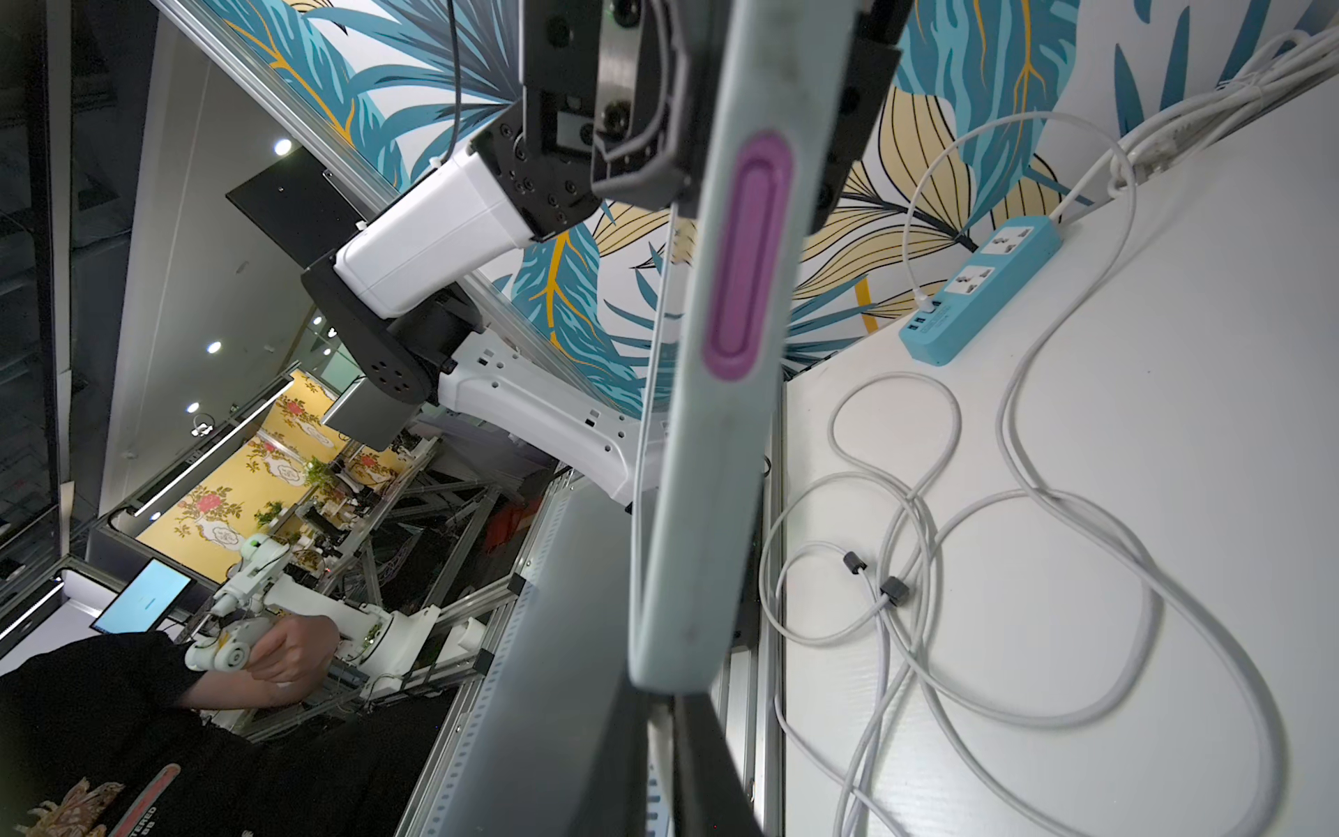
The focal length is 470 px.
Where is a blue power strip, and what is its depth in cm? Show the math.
Position in the image: (1020, 248)
Endpoints: (961, 268), (1001, 307)
Apparent size = sqrt((1001 - 961)^2 + (307 - 268)^2) = 56 px
True size ≈ 5.3 cm
Depth = focal length * true size / apparent size = 470 * 5.3 / 56 = 44.5 cm
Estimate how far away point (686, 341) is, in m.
0.056
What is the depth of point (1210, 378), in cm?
29.9
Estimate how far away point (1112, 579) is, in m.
0.273
